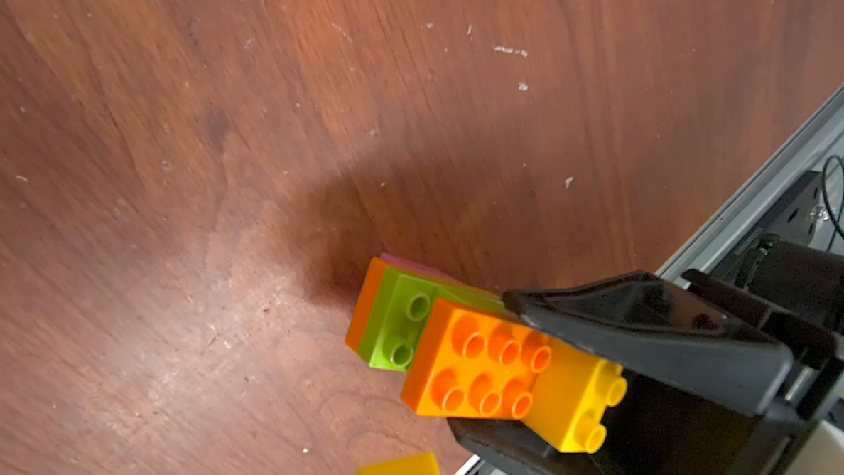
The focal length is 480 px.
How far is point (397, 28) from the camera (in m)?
0.168
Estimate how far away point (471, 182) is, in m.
0.209
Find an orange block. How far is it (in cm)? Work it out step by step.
Pixel: (479, 362)
Endpoints: (462, 416), (496, 316)
Apparent size = √((496 − 462)² + (416 − 316)²) = 106 px
Physical size ≈ 3.0 cm
Distance from the camera = focal length × physical size / apparent size = 480 × 3.0 / 106 = 13.6 cm
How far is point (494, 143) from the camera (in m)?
0.208
